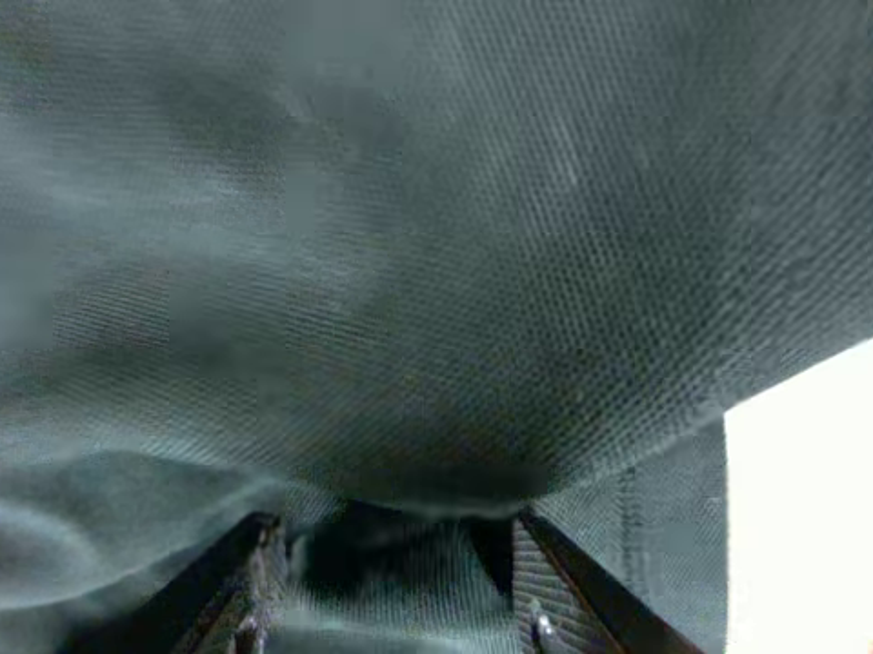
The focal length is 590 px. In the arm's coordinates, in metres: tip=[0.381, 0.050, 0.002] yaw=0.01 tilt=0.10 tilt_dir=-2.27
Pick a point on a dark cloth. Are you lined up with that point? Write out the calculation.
Dark cloth: pixel (286, 257)
Spot straight below the gripper: (399, 495)
Offset right in the picture ≈ -0.018 m
Offset up in the picture ≈ 0.042 m
Picture right, in the arm's axes = (cos(yaw), sin(yaw)) = (cos(0.01), sin(0.01)) = (1.000, 0.010)
Picture up, in the arm's axes = (-sin(yaw), cos(yaw)) = (-0.010, 1.000)
Move = offset right × picture right + offset up × picture up = -0.018 × (1.000, 0.010) + 0.042 × (-0.010, 1.000) = (-0.018, 0.042) m
Goal = tip + move = (0.381, 0.050) + (-0.018, 0.042) = (0.363, 0.092) m
Length of the move = √((-0.018)² + 0.042²) = 0.046 m
Lined up (within 0.02 m)? 0.046 ≥ 0.02, so no
